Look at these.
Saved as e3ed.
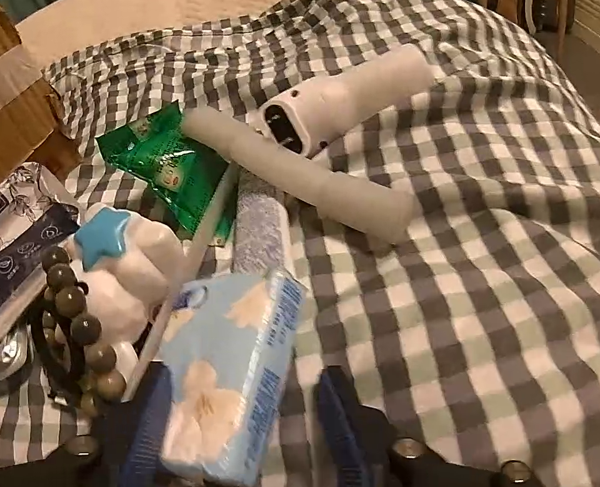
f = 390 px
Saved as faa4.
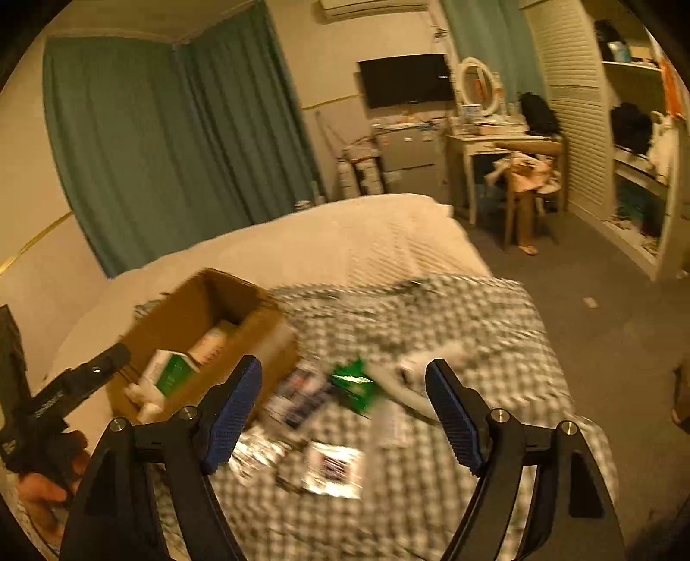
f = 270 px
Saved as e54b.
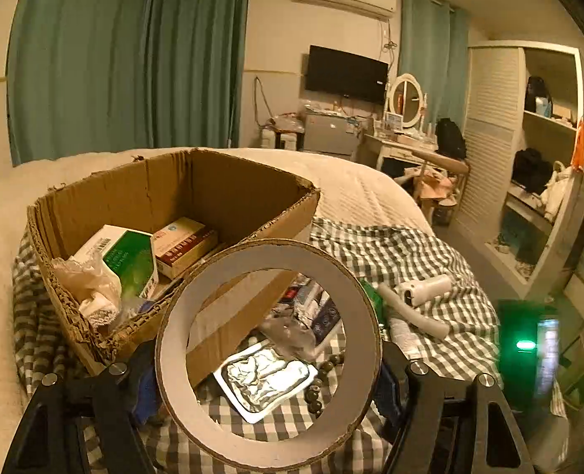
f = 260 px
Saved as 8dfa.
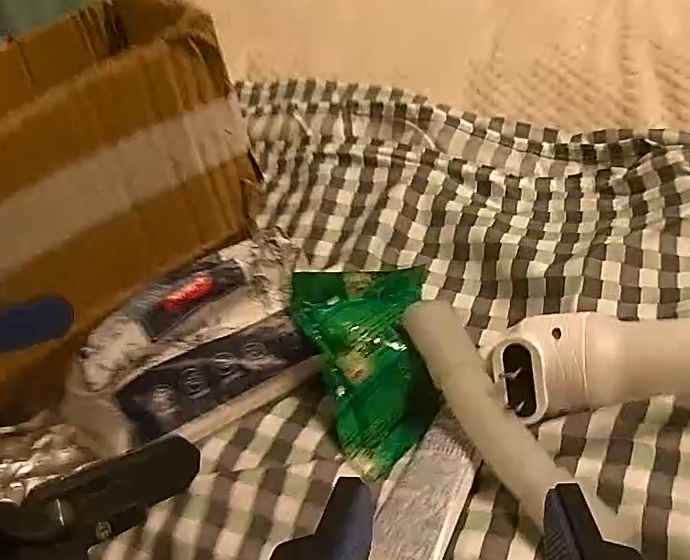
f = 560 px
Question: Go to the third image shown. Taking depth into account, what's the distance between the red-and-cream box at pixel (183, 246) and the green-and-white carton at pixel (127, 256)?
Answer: approximately 4.3 inches

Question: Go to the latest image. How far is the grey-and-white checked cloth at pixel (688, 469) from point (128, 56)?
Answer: approximately 10.9 inches

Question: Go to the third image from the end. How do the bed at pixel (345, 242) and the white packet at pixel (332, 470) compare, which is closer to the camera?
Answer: the white packet

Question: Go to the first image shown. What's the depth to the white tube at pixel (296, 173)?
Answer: approximately 7.1 inches

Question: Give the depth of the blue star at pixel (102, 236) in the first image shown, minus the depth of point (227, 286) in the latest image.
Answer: -4.4 inches

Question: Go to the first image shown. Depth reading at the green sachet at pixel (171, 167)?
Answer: approximately 7.6 inches

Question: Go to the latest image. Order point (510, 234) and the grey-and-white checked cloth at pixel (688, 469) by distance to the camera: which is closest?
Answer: the grey-and-white checked cloth at pixel (688, 469)

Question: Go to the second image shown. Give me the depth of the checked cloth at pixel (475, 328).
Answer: approximately 14.1 inches

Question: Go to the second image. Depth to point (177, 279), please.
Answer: approximately 27.5 inches

